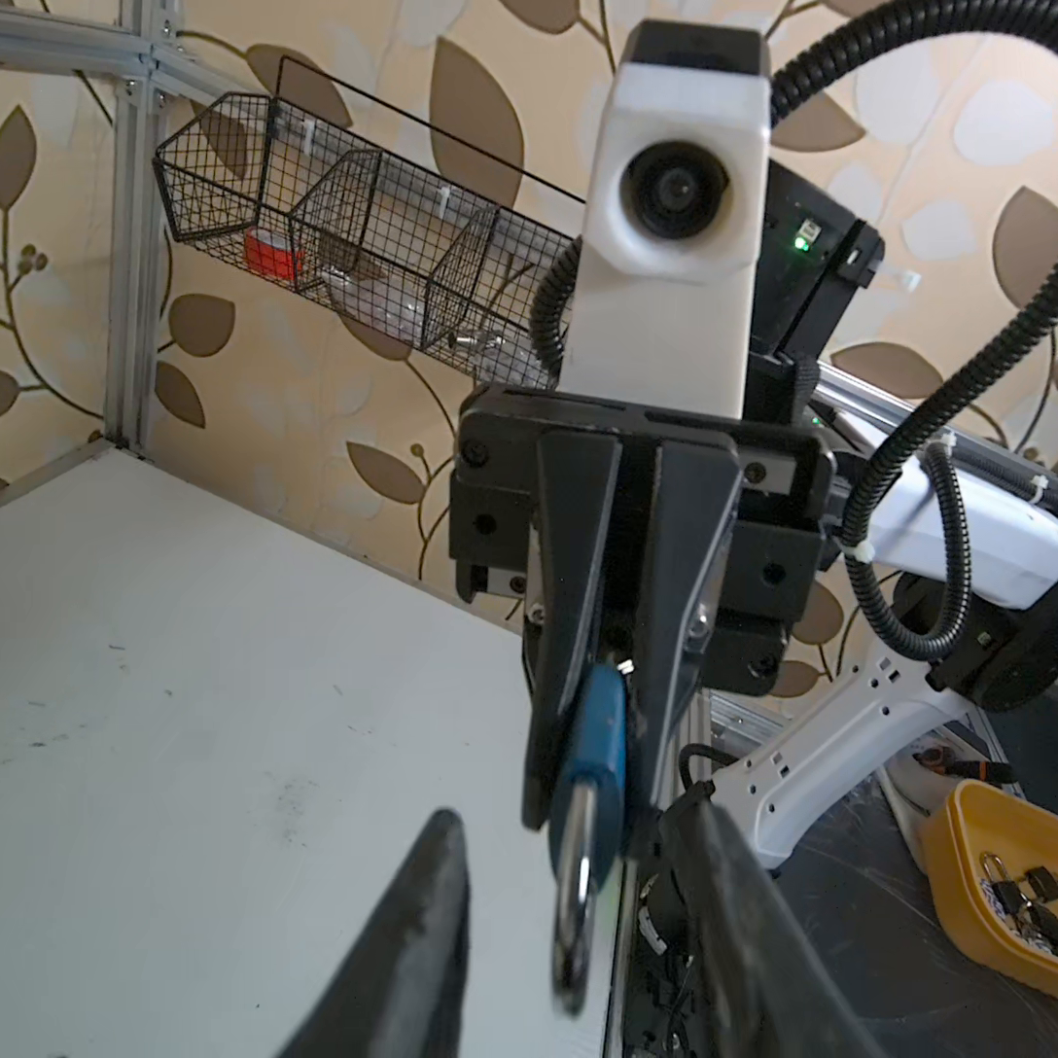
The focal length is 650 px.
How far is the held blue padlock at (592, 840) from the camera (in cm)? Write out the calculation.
Real span: about 1.1 cm
Edges: (549, 839), (625, 841)
Span in pixels = sqrt((625 - 549)^2 + (841 - 839)^2) = 76 px
Distance = focal length * real span / span in pixels = 650 * 1.1 / 76 = 9.4 cm
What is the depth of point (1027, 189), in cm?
58.1
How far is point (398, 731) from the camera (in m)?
0.634
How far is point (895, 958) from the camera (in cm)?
64.0
